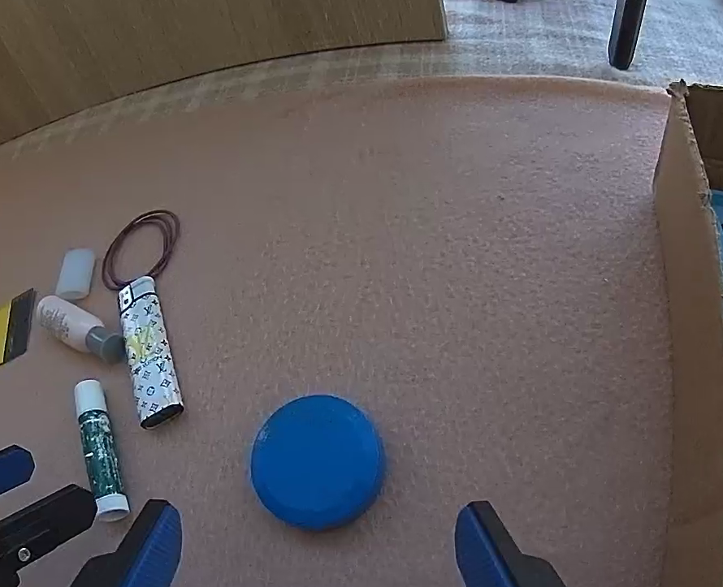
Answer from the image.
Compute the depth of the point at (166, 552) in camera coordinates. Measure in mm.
93 mm

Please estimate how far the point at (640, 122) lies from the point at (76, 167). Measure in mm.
393 mm

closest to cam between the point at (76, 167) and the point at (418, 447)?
the point at (418, 447)

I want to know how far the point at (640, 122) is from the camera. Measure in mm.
229 mm

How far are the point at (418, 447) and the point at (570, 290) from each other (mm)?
89 mm

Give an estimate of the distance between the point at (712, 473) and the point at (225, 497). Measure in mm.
175 mm

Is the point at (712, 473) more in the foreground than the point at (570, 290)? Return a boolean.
true

